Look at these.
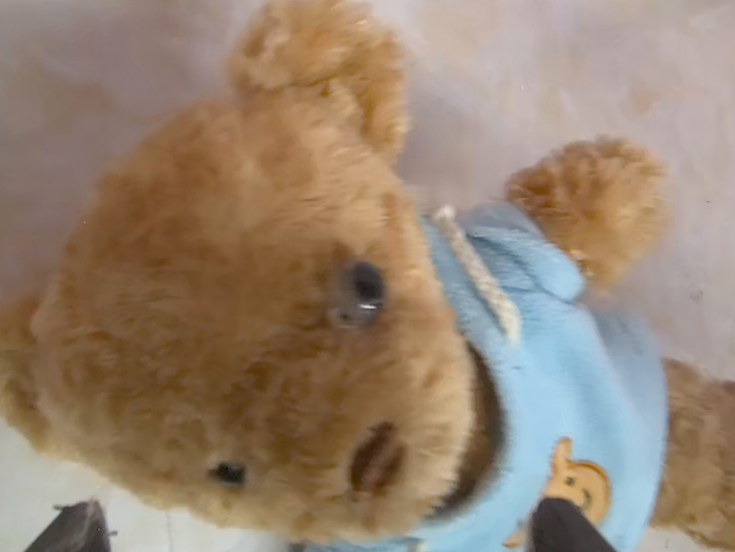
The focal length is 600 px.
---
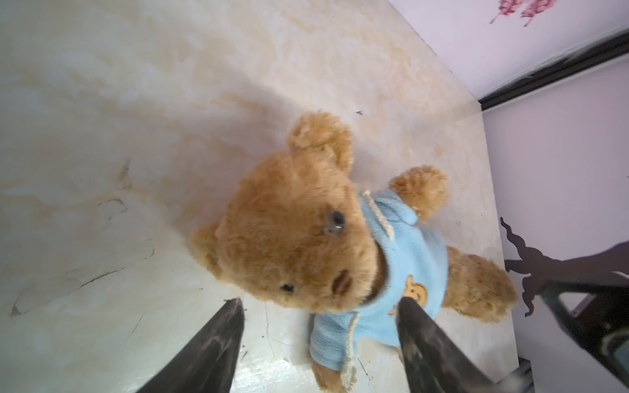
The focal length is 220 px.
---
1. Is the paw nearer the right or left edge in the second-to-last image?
Right
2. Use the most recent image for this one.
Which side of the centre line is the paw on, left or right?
Right
